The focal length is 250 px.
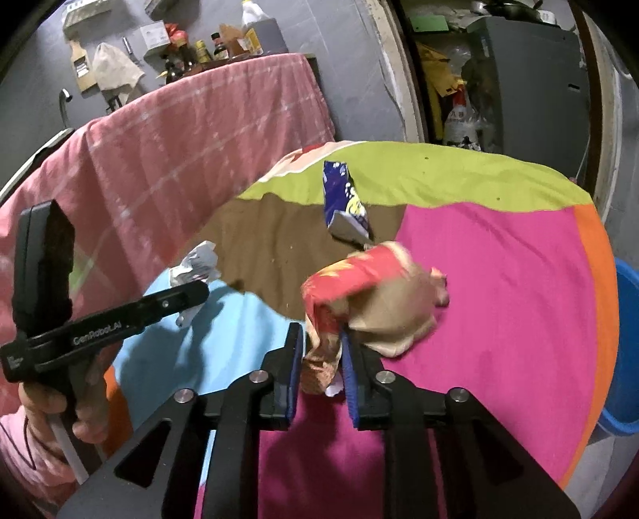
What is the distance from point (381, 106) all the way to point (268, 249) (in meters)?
0.622

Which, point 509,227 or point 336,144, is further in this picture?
point 336,144

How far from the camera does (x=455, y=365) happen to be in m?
0.107

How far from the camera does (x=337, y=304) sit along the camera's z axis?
108 millimetres

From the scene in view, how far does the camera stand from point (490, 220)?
15.9cm

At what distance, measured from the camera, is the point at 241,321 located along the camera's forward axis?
17.0 centimetres

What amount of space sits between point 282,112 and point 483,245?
49.0cm

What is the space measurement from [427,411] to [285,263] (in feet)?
0.534

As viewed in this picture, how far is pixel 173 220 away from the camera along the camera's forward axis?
32.1 centimetres

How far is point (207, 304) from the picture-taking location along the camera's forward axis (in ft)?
0.647

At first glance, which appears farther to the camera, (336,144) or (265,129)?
(265,129)

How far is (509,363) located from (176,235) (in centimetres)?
40.6

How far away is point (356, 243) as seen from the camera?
20.0 centimetres

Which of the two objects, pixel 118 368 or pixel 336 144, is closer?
pixel 118 368

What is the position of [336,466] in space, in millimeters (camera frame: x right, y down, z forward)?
(9, 97, 89)

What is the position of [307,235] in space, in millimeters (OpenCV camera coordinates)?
(-9, -29, 230)

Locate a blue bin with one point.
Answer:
(625,351)

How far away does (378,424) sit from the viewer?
2.42 inches
